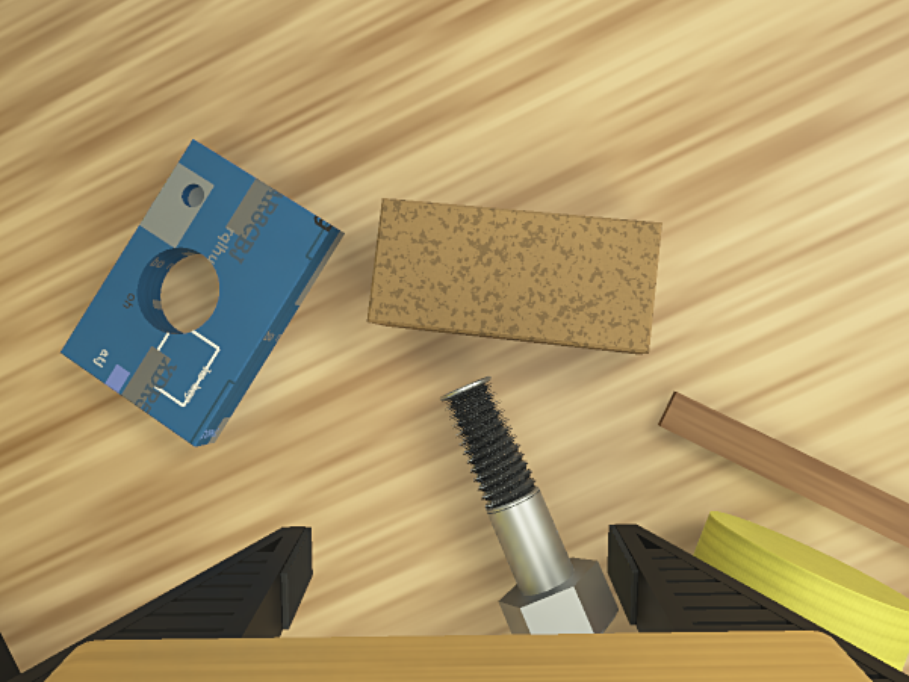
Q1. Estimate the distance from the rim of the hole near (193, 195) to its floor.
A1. 0.003 m

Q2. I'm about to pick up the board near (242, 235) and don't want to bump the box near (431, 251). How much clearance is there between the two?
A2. 0.017 m

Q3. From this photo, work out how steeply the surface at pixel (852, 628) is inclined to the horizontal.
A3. 5°

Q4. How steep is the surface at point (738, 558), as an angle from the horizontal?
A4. 55°

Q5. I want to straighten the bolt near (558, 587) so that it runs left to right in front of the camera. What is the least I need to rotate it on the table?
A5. 67°

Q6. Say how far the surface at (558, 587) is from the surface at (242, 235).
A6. 0.131 m

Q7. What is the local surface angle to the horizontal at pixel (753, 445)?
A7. 0°

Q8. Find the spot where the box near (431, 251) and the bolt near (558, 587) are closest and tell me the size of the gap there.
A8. 0.011 m

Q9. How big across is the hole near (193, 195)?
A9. 0.007 m

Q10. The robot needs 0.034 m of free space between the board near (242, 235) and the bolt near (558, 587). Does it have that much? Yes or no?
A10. yes

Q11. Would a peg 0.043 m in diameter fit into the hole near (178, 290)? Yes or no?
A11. no

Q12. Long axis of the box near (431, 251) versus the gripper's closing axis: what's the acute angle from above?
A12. 7°

